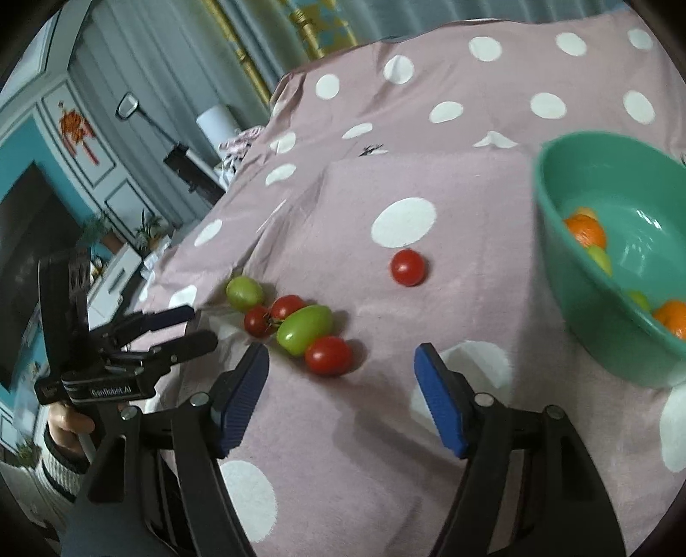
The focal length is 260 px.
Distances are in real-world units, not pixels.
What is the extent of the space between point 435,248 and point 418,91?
433 mm

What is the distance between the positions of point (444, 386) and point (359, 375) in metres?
0.09

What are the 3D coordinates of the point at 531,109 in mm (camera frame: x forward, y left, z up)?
(293, -320, 293)

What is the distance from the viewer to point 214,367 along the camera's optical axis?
19.5 cm

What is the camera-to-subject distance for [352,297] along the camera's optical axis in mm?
221

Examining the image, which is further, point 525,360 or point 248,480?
point 248,480

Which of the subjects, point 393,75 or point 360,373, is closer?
point 360,373

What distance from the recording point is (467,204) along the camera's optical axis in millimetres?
220

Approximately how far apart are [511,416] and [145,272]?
49.28 inches

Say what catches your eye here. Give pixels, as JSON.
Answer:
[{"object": "teal-green plastic bowl", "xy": [600, 326]}]

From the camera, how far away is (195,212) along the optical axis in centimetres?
192.3

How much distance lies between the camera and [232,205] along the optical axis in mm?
488

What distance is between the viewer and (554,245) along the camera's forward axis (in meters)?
0.11

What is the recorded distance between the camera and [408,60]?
40.2 centimetres

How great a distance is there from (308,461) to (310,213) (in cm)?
27.4

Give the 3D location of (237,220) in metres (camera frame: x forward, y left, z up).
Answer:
(0.434, 0.191, 0.106)

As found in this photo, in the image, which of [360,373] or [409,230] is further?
[409,230]

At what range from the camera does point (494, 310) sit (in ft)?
0.45
